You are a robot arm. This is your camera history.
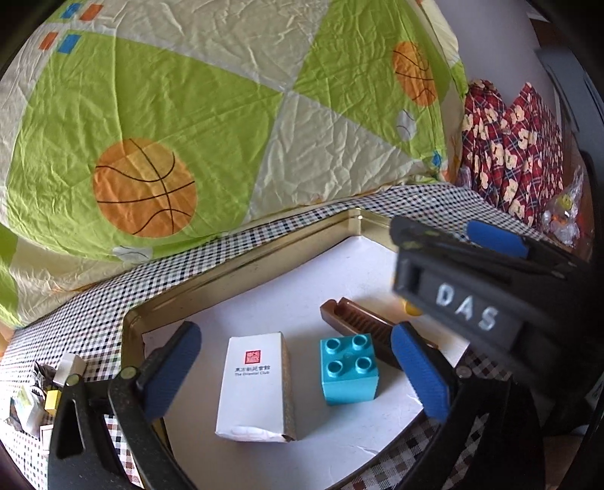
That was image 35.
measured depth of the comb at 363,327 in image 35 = 6.5 inches
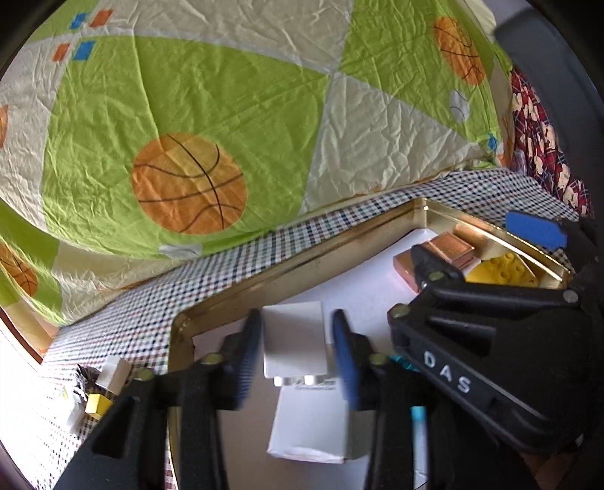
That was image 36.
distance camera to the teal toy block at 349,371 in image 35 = 4.5 inches
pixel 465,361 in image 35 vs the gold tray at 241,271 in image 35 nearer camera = pixel 465,361 in image 35
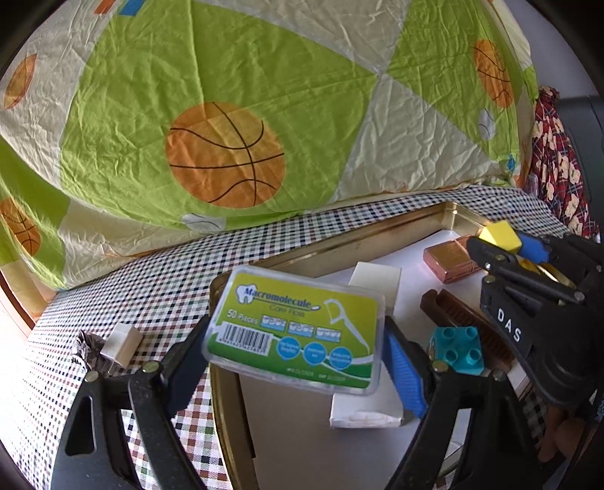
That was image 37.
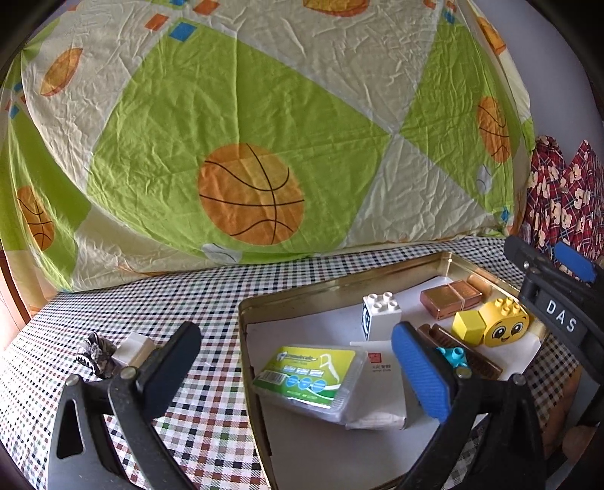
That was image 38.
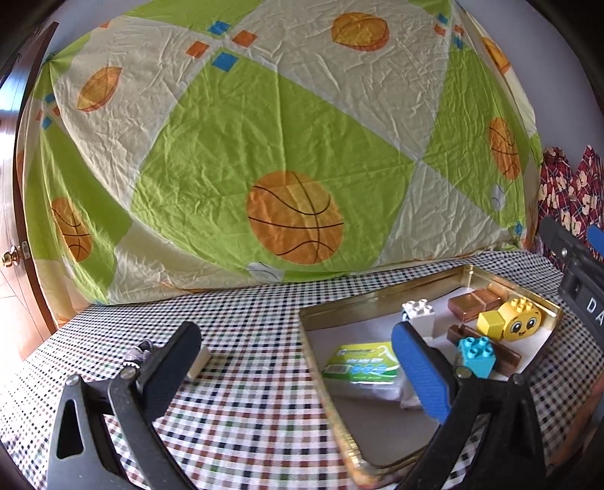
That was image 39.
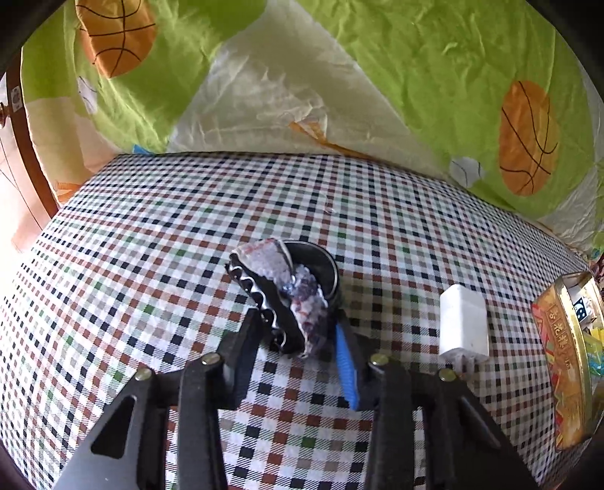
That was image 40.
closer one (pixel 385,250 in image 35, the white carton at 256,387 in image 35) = the white carton at 256,387 in image 35
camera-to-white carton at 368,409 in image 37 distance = 4.0 inches
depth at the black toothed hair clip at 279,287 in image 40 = 4.4 inches
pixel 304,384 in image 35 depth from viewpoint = 5.8 inches
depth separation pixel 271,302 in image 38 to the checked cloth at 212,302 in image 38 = 3.4 inches
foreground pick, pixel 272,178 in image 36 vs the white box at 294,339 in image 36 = the white box at 294,339 in image 36
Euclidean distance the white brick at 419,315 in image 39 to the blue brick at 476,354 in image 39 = 3.4 inches
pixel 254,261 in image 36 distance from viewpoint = 12.6 inches
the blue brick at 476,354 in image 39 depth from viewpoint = 5.4 inches
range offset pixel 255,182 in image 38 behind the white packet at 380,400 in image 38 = 7.7 inches
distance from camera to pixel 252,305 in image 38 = 8.9 inches
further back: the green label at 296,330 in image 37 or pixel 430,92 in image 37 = pixel 430,92 in image 37
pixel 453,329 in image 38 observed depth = 7.6 inches
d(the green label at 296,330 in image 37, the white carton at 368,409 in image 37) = 2.6 inches
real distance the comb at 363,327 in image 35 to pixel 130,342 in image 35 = 7.6 inches
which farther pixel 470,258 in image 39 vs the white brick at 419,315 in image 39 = pixel 470,258 in image 39
